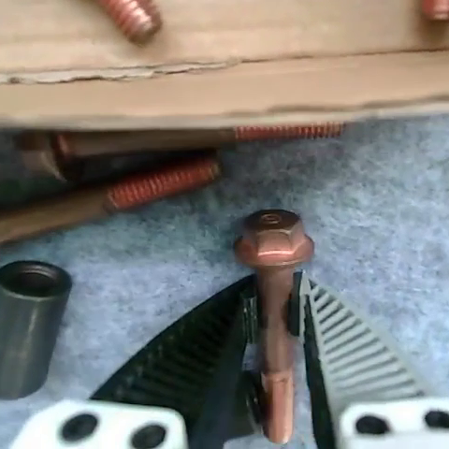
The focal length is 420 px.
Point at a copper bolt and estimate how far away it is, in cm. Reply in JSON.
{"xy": [272, 241], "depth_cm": 11.1}
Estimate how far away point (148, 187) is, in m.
0.12
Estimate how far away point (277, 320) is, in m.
0.12
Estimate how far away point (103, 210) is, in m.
0.12
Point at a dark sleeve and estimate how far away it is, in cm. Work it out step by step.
Pixel: (22, 317)
Opposite edges: (10, 399), (37, 261)
Apparent size = √((37 - 10)² + (399 - 261)²) = 141 px
Real size ≈ 4.4 cm
Distance = focal length · real size / apparent size = 420 · 4.4 / 141 = 13.1 cm
